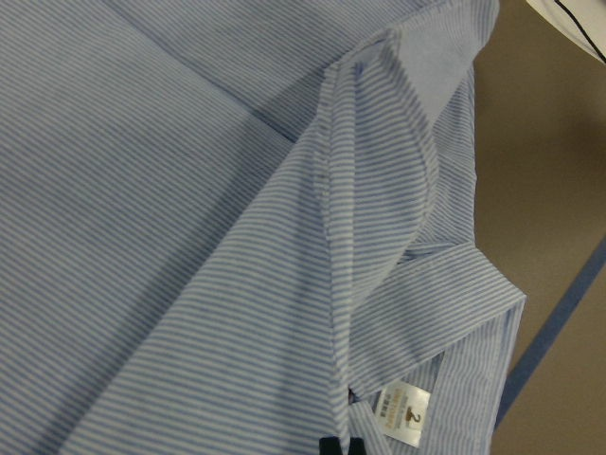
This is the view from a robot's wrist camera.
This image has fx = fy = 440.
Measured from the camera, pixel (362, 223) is 183 mm away.
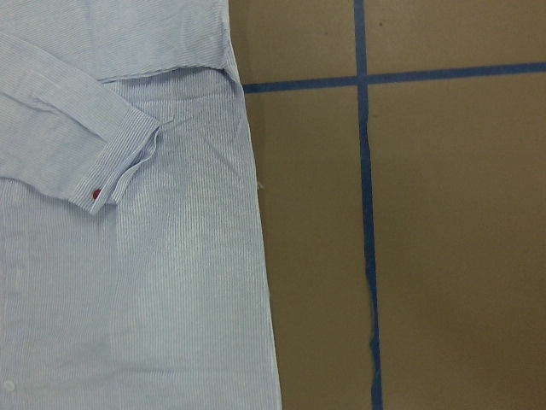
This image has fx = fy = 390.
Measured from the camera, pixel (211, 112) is 405 mm away.
